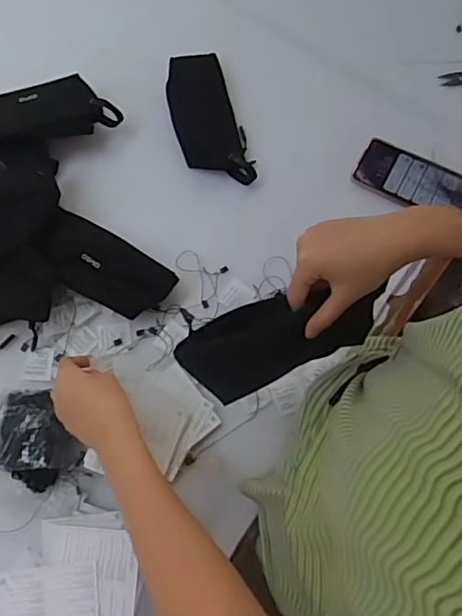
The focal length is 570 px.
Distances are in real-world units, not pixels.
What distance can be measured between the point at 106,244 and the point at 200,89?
27.6cm

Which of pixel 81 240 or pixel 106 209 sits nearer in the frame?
pixel 81 240

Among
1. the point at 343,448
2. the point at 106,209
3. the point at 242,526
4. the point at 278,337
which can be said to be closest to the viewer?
the point at 343,448

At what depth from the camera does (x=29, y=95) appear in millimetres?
766

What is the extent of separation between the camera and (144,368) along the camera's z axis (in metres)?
0.709

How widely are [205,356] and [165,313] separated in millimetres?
190

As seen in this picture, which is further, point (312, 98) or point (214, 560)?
point (312, 98)

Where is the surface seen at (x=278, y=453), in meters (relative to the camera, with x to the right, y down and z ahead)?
(0.054, 0.169, 0.698)

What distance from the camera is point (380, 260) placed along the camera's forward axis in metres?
0.480

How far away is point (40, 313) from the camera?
683 mm

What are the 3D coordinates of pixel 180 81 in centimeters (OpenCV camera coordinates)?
(-7.4, -33.2, 79.8)

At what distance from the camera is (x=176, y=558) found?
1.567 ft

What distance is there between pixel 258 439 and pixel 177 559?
9.37 inches

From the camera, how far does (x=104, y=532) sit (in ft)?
1.994

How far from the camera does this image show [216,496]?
67.2 centimetres

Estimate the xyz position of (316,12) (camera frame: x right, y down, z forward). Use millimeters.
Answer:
(144, -497, 916)

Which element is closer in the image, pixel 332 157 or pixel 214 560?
pixel 214 560

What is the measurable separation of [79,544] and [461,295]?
25.72 inches

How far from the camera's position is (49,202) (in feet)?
2.378

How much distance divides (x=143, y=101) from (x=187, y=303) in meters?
0.325

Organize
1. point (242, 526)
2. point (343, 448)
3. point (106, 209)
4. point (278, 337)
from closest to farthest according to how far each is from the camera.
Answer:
point (343, 448), point (278, 337), point (242, 526), point (106, 209)

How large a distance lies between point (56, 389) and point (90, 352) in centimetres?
13.8

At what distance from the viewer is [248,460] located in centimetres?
69.1
